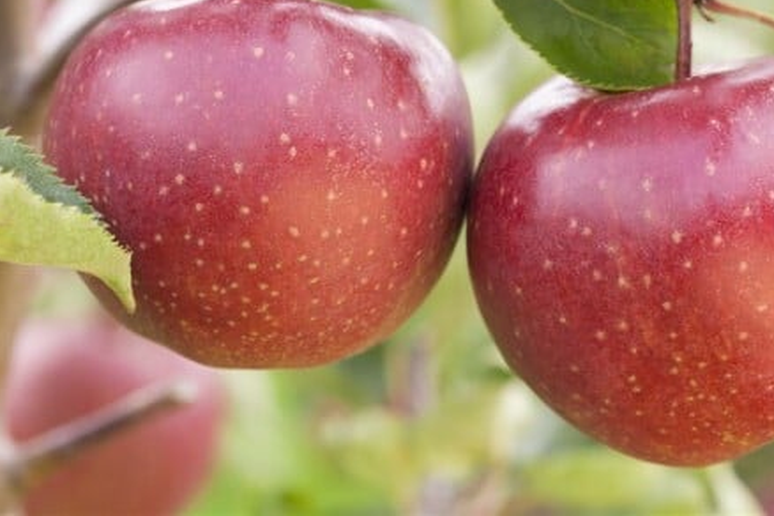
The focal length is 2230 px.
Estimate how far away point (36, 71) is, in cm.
47.3
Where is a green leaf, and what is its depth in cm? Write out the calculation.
Location: (598, 27)
Edges: (493, 0), (675, 43)
Apparent size = sqrt((675 - 493)^2 + (43 - 0)^2) = 187 px
True size: about 3.5 cm
Depth = focal length * true size / apparent size = 2230 * 3.5 / 187 = 41.7 cm
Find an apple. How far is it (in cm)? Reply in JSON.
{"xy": [691, 253], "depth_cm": 39.0}
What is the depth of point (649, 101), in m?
0.40
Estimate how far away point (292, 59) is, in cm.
38.6
